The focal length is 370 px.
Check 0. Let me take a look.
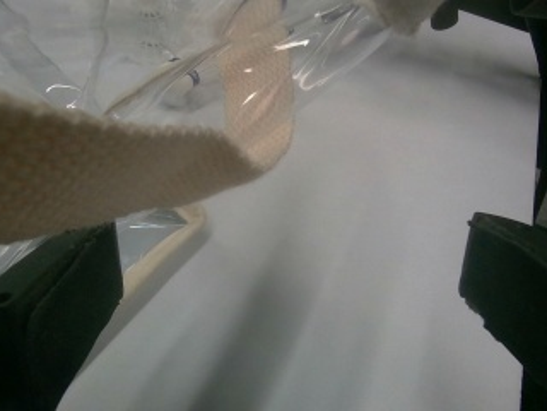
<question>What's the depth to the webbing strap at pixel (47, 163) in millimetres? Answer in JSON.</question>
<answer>{"answer_mm": 35}</answer>
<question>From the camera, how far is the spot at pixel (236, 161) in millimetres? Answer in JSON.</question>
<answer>{"answer_mm": 72}</answer>
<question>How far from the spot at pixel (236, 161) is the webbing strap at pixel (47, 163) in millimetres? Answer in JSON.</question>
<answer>{"answer_mm": 40}</answer>
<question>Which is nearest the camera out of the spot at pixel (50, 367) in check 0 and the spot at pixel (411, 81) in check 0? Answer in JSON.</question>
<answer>{"answer": "spot at pixel (50, 367) in check 0"}</answer>
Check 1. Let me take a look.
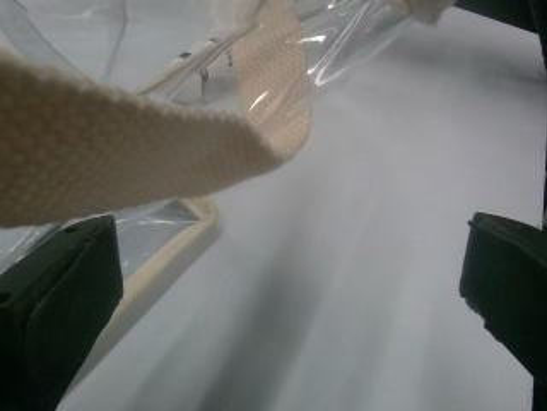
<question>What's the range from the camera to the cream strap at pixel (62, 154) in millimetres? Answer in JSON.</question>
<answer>{"answer_mm": 39}</answer>
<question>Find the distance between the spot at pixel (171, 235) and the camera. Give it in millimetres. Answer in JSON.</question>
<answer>{"answer_mm": 165}</answer>
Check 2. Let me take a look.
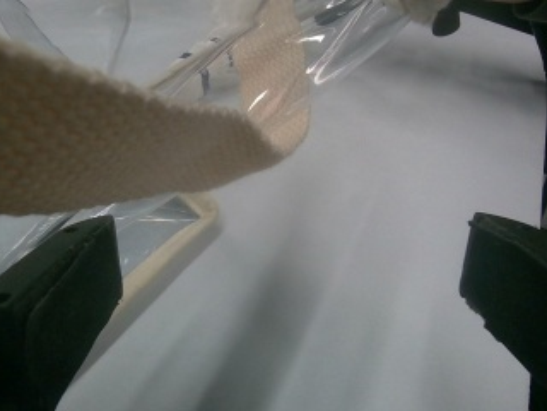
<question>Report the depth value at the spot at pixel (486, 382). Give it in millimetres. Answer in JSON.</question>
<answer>{"answer_mm": 154}</answer>
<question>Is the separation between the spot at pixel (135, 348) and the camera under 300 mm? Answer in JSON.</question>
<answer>{"answer": true}</answer>
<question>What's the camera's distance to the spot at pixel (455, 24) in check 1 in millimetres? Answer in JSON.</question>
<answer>{"answer_mm": 472}</answer>
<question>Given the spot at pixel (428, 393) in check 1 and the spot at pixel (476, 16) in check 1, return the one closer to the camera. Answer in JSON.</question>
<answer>{"answer": "spot at pixel (428, 393) in check 1"}</answer>
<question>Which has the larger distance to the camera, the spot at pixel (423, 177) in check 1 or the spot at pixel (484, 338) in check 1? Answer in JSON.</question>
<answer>{"answer": "spot at pixel (423, 177) in check 1"}</answer>
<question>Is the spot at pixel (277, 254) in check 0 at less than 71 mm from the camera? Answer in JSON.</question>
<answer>{"answer": false}</answer>
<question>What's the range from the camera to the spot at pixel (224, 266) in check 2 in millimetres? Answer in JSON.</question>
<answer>{"answer_mm": 165}</answer>
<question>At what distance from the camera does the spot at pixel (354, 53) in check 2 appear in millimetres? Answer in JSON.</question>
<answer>{"answer_mm": 344}</answer>
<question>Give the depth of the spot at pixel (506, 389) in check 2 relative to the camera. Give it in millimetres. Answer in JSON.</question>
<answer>{"answer_mm": 154}</answer>
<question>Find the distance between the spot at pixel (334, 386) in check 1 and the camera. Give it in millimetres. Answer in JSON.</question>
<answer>{"answer_mm": 138}</answer>
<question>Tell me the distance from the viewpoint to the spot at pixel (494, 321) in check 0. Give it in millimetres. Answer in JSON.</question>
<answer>{"answer_mm": 84}</answer>
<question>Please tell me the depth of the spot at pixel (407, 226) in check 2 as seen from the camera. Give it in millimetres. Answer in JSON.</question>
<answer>{"answer_mm": 207}</answer>
